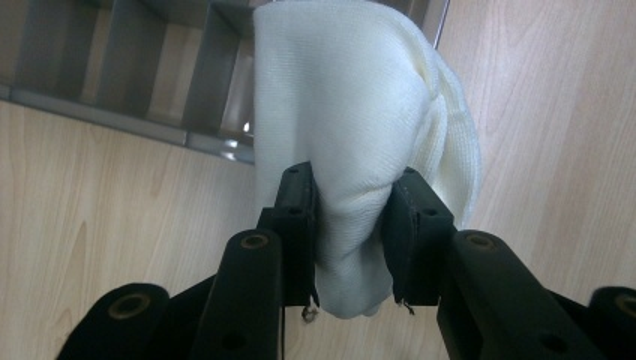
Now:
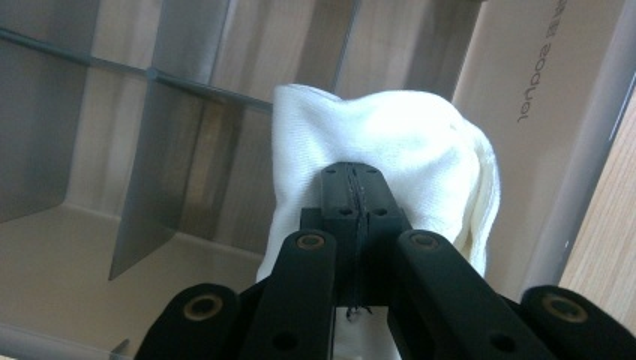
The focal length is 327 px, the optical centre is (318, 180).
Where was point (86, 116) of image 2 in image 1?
[164, 55]
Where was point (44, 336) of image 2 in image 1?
[153, 122]
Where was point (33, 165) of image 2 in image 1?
[134, 79]
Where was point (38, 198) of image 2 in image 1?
[134, 103]
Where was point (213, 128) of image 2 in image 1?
[245, 57]
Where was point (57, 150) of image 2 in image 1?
[146, 74]
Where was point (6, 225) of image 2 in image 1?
[119, 110]
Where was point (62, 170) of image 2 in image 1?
[148, 89]
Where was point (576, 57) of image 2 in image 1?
out of view
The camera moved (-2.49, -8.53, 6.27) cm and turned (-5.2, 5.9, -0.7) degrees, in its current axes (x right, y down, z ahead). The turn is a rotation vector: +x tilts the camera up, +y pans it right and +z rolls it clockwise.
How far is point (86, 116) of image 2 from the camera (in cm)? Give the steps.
Match in image 1: (164, 55)
Lens distortion: small
Corrected for the turn = (164, 55) rotated by (5.2, -5.9, 0.7) degrees = (115, 9)
Parallax in y = 9 - 116 = -107 px
Pixels from centre = 9 - 180 = -171 px
Depth = (focal length * move down - pixels from centre * move ahead) / parallax = (327 * (-8.53) - (-171) * 6.27) / (-107) = (-2789.31 - (-1072.17)) / (-107) = -1717.14 / (-107) = 16.0 cm
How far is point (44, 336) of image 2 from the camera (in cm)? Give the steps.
Match in image 1: (153, 122)
Lens distortion: small
Corrected for the turn = (153, 122) rotated by (5.2, -5.9, 0.7) degrees = (105, 84)
Parallax in y = 84 - 336 = -252 px
Pixels from centre = 84 - 180 = -96 px
Depth = (focal length * move down - pixels from centre * move ahead) / parallax = (327 * (-8.53) - (-96) * 6.27) / (-252) = (-2789.31 - (-601.92)) / (-252) = -2187.39 / (-252) = 8.7 cm
